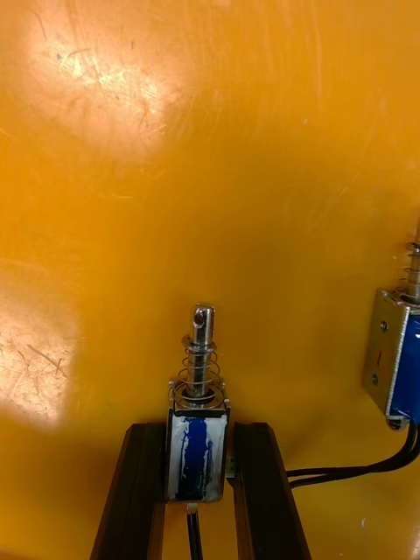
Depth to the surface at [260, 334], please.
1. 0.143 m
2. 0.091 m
2.
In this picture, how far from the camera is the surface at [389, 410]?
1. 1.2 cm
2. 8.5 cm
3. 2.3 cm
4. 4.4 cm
2.
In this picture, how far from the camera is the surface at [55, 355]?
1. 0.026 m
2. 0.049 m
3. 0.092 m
3.
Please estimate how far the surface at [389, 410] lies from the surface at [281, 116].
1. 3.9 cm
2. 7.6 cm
2.
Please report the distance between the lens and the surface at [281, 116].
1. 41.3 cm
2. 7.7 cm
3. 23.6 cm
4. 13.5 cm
2.
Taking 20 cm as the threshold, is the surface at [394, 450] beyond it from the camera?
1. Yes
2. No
2.
